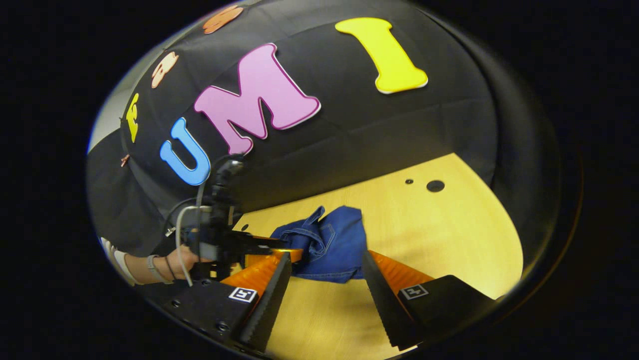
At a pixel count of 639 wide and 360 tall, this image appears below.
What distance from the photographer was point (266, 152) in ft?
1.67

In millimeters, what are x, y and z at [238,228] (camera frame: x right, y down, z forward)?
(-482, 295, 820)

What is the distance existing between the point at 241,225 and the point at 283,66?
0.88 metres

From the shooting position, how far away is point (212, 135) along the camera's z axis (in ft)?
1.50

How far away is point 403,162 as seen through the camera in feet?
1.65

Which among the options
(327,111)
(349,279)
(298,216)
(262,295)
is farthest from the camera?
(298,216)

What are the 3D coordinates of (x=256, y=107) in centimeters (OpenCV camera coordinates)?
(-18.7, -25.3, 39.5)

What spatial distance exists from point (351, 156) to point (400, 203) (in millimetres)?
228

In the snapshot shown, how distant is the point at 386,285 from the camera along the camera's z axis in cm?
8.0

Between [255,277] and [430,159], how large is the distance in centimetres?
61.2

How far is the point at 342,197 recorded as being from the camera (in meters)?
0.57

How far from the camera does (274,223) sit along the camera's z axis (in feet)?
2.17

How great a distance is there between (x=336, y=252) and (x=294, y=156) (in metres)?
0.36

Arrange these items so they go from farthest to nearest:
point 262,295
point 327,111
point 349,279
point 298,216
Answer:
point 298,216
point 327,111
point 349,279
point 262,295

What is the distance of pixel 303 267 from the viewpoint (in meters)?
0.36

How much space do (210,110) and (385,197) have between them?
0.66 metres

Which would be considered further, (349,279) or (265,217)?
(265,217)

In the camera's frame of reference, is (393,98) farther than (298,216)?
No

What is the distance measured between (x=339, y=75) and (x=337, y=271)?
0.55 meters

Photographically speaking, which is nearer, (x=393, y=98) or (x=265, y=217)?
(x=393, y=98)

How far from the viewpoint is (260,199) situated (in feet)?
2.38

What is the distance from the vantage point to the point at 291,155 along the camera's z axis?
51.7 cm

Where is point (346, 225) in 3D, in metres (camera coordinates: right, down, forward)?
(0.067, 0.124, 0.402)
